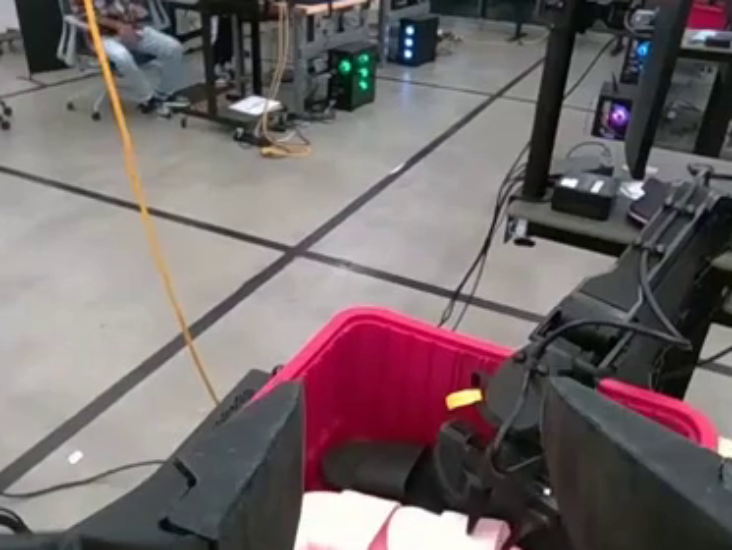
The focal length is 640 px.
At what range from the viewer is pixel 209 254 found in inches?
120.95

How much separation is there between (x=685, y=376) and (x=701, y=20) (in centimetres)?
280.1

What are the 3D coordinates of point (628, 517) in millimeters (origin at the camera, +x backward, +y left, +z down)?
(-78, -33, 30)

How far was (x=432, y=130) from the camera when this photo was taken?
4.761 meters

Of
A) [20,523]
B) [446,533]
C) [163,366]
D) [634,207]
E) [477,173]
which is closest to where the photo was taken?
[446,533]

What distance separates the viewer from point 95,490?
6.008ft

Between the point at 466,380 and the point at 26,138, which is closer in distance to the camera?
the point at 466,380

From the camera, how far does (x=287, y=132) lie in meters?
4.542

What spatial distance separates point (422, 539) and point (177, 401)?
1.664m

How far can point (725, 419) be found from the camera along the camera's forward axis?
222.1 centimetres

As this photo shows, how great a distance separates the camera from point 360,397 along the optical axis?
84.6 cm

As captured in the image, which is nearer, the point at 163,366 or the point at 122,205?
the point at 163,366

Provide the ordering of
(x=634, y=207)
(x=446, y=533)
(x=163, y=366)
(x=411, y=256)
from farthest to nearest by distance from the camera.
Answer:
(x=411, y=256) > (x=163, y=366) > (x=634, y=207) > (x=446, y=533)

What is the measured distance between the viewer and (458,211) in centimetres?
360.4

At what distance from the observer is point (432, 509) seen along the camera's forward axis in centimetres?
73.6

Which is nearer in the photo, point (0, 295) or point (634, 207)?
point (634, 207)

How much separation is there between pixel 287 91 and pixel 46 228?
230.9cm

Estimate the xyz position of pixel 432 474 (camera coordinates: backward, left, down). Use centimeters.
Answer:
(-76.9, -8.1, 24.3)

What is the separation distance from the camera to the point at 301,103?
482.3cm

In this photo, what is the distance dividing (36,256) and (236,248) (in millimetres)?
924

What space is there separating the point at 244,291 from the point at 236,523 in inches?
109.30

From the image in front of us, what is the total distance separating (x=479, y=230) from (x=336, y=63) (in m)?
2.440

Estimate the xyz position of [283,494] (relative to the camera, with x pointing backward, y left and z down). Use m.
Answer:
(-0.082, 0.011, 0.029)
